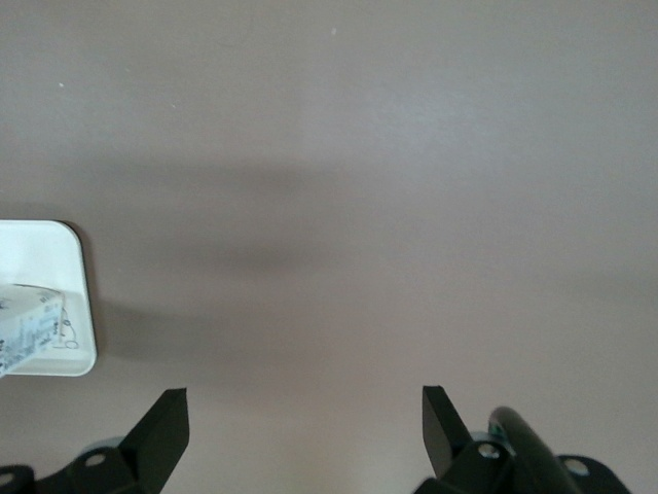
Measured from the camera, the carton @ <26, 324> is 47 cm away.
The distance from the camera to the surface at <377, 440> is 57 cm.
The Euclidean distance from the surface at <180, 100> to the carton @ <26, 324> measures 32 cm.
The distance from the camera to the surface at <58, 109> is 47 cm.
Looking at the surface at <64, 164> and the surface at <150, 385>, the one further back is the surface at <150, 385>.
From the lens, the surface at <504, 74> is about 44 cm away.
